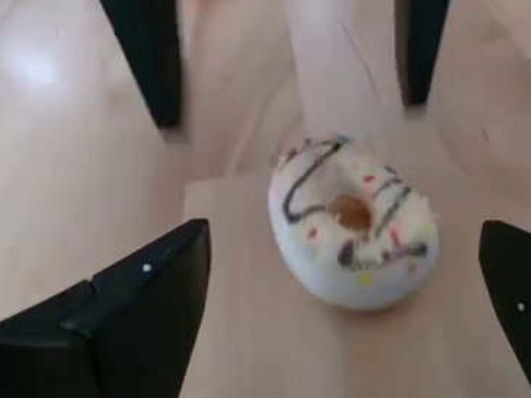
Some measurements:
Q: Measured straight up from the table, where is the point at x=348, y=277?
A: 21 mm
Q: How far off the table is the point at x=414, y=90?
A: 54 mm
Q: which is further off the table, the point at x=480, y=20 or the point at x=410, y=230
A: the point at x=410, y=230
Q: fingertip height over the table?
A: 26 mm
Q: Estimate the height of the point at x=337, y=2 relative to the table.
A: 0 mm
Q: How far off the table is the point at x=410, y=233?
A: 26 mm
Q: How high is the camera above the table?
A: 118 mm
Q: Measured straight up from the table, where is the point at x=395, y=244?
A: 26 mm
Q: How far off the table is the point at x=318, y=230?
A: 27 mm
